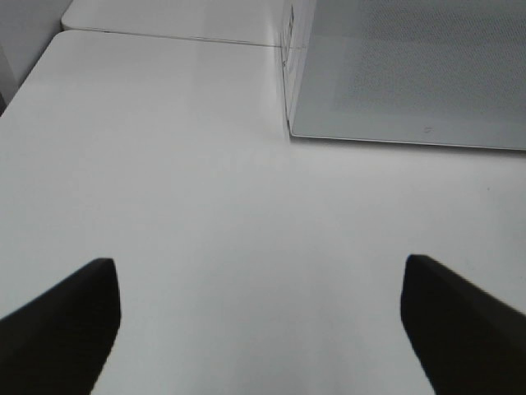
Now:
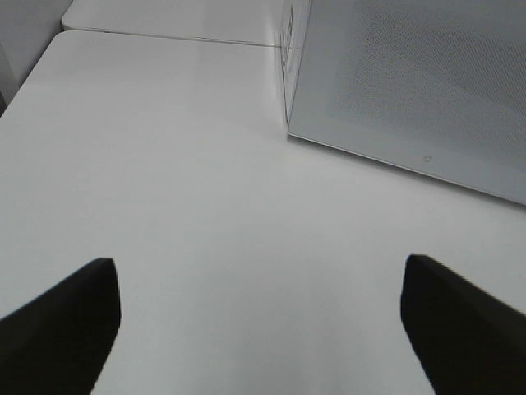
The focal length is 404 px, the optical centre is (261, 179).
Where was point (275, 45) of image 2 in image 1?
[275, 45]
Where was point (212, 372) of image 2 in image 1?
[212, 373]
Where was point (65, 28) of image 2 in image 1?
[65, 28]
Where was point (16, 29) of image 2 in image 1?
[16, 29]
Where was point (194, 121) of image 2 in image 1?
[194, 121]
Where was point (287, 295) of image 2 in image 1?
[287, 295]
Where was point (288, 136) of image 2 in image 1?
[290, 136]
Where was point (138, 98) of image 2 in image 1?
[138, 98]
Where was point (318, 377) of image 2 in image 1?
[318, 378]
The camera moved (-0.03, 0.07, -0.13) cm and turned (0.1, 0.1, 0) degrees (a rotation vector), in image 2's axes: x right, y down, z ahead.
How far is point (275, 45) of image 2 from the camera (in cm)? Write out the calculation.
In image 1: (275, 45)
Lens distortion: small
With the camera's turn undone = (275, 45) rotated by (-0.1, -0.1, 0) degrees = (274, 46)
Shift in x = 274 - 275 = -1 px, too small to triangulate
Depth by eye ≈ 68.2 cm
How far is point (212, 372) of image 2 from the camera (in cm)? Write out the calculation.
In image 1: (212, 373)
Lens distortion: small
With the camera's turn undone = (212, 373) rotated by (-0.1, -0.1, 0) degrees = (211, 374)
Shift in y = 374 - 372 = 2 px, too small to triangulate
Depth by eye ≈ 32.6 cm
